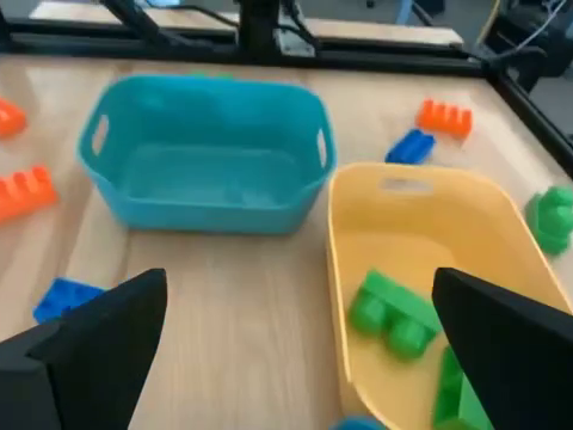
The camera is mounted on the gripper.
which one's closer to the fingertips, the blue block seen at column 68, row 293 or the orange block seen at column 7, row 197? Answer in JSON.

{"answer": "blue block"}

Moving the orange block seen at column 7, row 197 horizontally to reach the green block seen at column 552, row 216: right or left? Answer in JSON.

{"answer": "right"}

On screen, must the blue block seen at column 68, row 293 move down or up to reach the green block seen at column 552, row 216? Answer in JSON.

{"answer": "up"}

